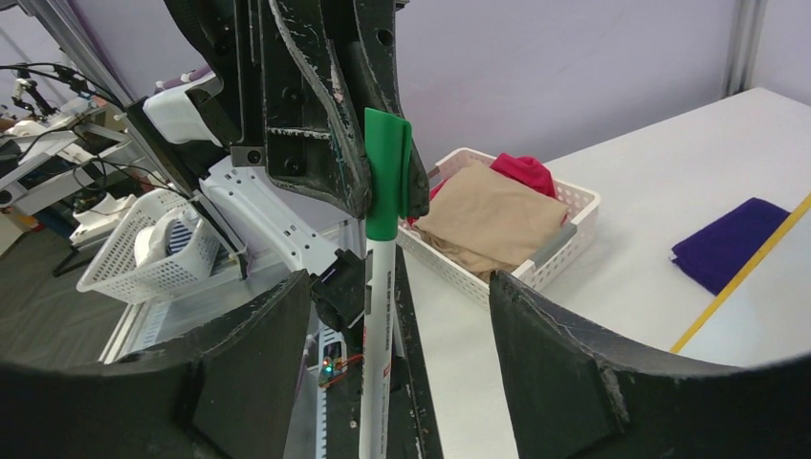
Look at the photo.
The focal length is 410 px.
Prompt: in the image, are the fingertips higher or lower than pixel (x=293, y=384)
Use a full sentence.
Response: The fingertips are higher in the image.

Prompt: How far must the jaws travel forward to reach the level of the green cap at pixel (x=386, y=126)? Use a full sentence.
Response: In the gripper's forward direction, the gap from the tips to the green cap at pixel (x=386, y=126) measures 0.9 inches.

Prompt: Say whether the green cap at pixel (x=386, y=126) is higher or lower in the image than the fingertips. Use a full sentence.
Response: The green cap at pixel (x=386, y=126) is higher in the image.

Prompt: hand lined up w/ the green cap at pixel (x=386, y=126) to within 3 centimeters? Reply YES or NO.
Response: NO

